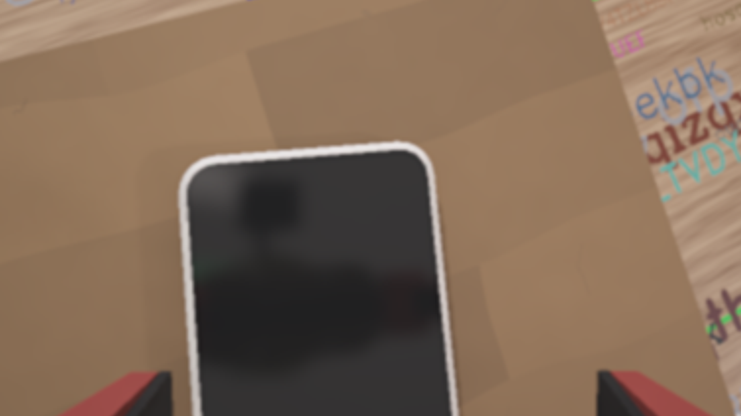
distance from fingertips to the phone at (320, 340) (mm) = 49
